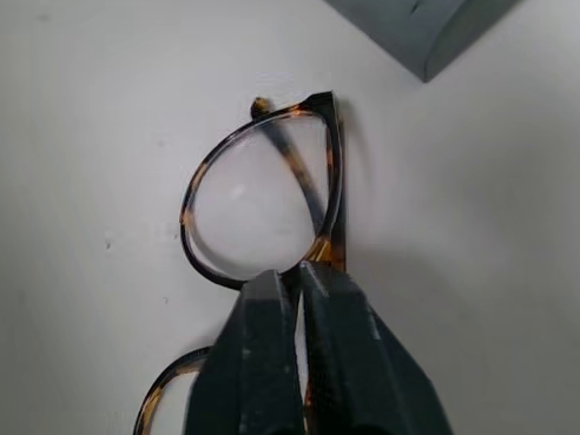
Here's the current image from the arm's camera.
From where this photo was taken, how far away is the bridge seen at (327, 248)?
11.9 cm.
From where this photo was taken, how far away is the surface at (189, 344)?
11.8 cm.
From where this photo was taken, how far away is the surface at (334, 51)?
14.4 cm.
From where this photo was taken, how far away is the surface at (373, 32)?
14.3 cm.
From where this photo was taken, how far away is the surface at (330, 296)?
7.9 cm.
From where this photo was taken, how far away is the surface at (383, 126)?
13.2 cm.
